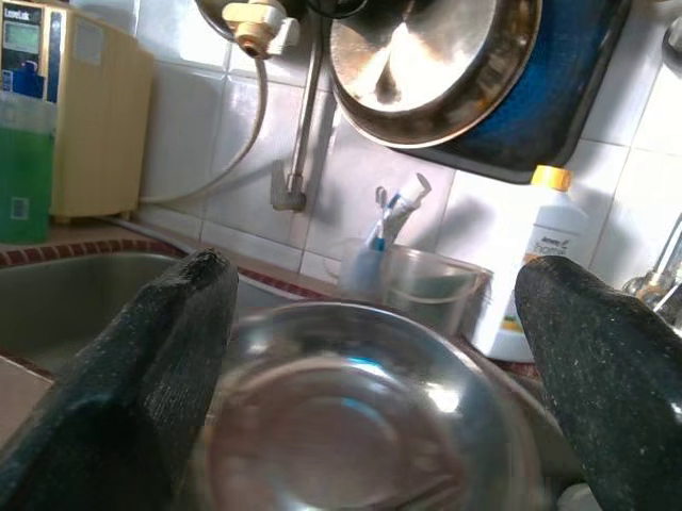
Tell me the distance from the viewpoint to the big pan @ <442, 58>. Reply in plain English. -> About 19.1 inches.
Where along the depth axis is the spot at pixel <361, 359>, counting from the camera? Reply in plain English. -> That's 9.1 inches.
For this image, determine the depth of the spot at pixel <632, 85>. Reply in plain English. -> Its depth is about 20.2 inches.
Which has the larger distance to the camera, the spot at pixel <514, 333> or the spot at pixel <658, 362>? Reply in plain English. -> The spot at pixel <514, 333> is the more distant one.
Tell me the distance from the viewpoint to the spot at pixel <143, 331>. Reply in plain English. -> About 2.4 inches.
distance the big pan @ <442, 58> and the spot at pixel <514, 333>
Reply in plain English. -> It's about 12.9 inches.
Depth to the spot at pixel <218, 133>, please. Reply in plain English. -> That's 27.3 inches.
